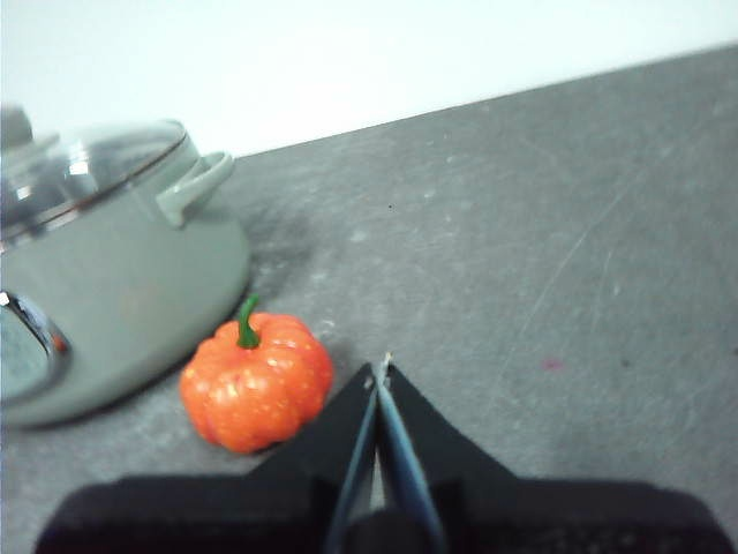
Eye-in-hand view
**checking depth order, the pumpkin @ (255, 387) or the pot @ (110, 289) nearer the camera?**
the pumpkin

**Tell me the distance from the camera to pixel (358, 80).**
about 748 millimetres

**For pixel (212, 170) and pixel (249, 283), which is farther from the camera?**
pixel (249, 283)

**So how far away from us is pixel (393, 351) in this picture?**
about 336 millimetres

**Find which of pixel (618, 364) and pixel (351, 449) lies farther from the camera.**
pixel (618, 364)

